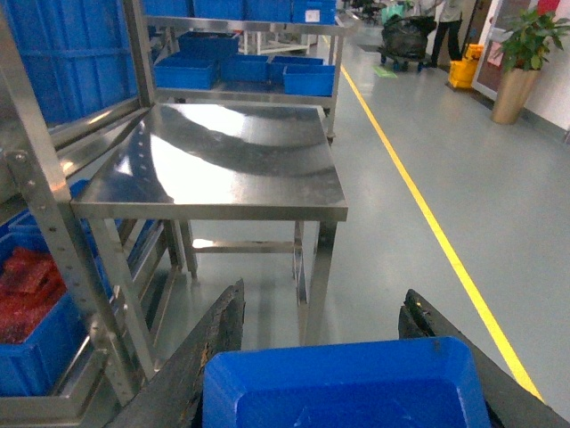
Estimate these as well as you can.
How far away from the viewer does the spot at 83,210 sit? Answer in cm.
69.4 cm

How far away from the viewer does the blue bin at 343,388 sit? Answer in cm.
5.7 cm

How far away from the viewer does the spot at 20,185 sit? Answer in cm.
61.1 cm

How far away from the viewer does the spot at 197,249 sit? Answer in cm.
153.1 cm

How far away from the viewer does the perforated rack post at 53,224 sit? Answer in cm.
66.7 cm

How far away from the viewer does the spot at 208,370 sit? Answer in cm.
6.2 cm

